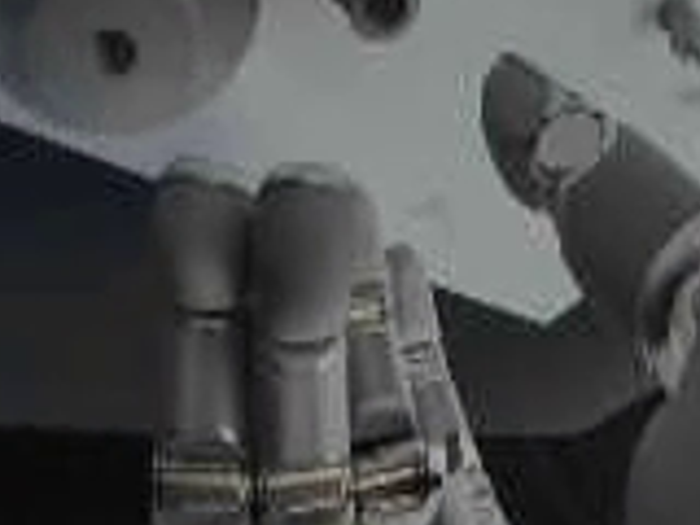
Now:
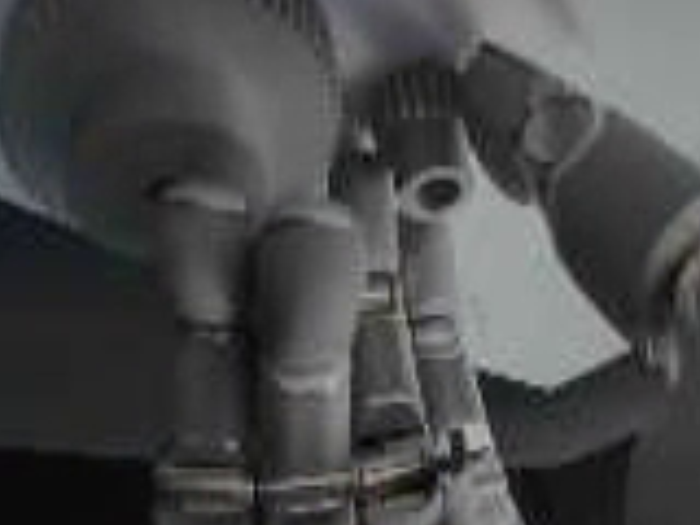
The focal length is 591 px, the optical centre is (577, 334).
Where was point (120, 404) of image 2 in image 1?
[114, 366]
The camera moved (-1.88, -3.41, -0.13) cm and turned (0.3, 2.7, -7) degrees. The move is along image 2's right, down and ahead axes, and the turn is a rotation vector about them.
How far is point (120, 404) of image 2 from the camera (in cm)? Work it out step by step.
In image 1: (114, 366)
Lens distortion: too large to triangulate
Depth ~ 18.8 cm
